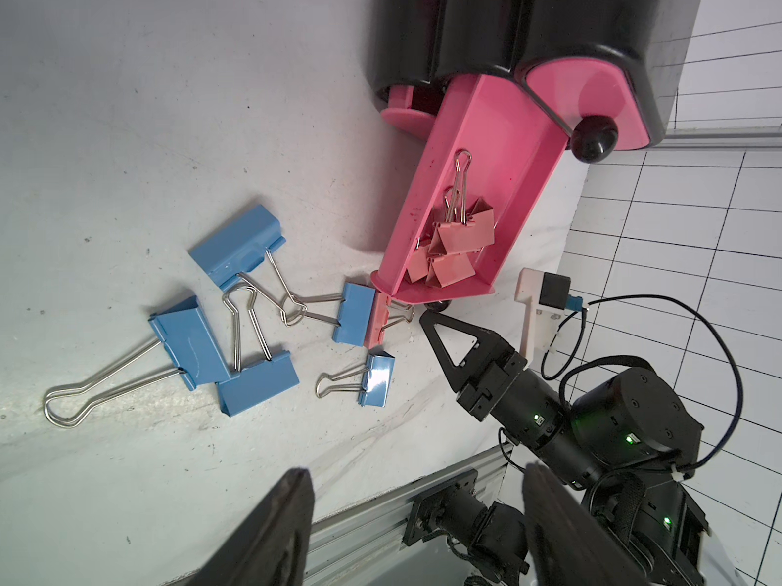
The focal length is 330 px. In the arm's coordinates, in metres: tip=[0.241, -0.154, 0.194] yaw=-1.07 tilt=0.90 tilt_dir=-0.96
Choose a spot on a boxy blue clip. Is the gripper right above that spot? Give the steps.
Boxy blue clip: at (231, 253)
Spot straight below the gripper: (182, 313)
Gap right in the picture ≈ 0.033 m
Gap up in the picture ≈ 0.027 m
Picture right, in the arm's axes = (cos(yaw), sin(yaw)) = (cos(-1.07), sin(-1.07)) = (0.480, -0.877)
Picture up, in the arm's axes = (-sin(yaw), cos(yaw)) = (0.877, 0.480)
Move = gap right × picture right + gap up × picture up = 0.033 × (0.480, -0.877) + 0.027 × (0.877, 0.480) = (0.040, -0.016) m
New position = tip + move = (0.241, -0.154) + (0.040, -0.016) = (0.281, -0.170) m
Distance to move = √(0.040² + (-0.016)²) = 0.043 m
Lined up (within 0.02 m)? 0.043 ≥ 0.02, so no
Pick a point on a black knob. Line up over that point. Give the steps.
Black knob: at (594, 138)
Spot straight below the gripper: (182, 313)
Gap right in the picture ≈ 0.226 m
Gap up in the picture ≈ 0.088 m
Picture right, in the arm's axes = (cos(yaw), sin(yaw)) = (cos(-1.07), sin(-1.07)) = (0.480, -0.877)
Picture up, in the arm's axes = (-sin(yaw), cos(yaw)) = (0.877, 0.480)
Move = gap right × picture right + gap up × picture up = 0.226 × (0.480, -0.877) + 0.088 × (0.877, 0.480) = (0.186, -0.156) m
New position = tip + move = (0.241, -0.154) + (0.186, -0.156) = (0.427, -0.310) m
Distance to move = √(0.186² + (-0.156)²) = 0.243 m
Already lined up (within 0.02 m)? 0.243 ≥ 0.02, so no
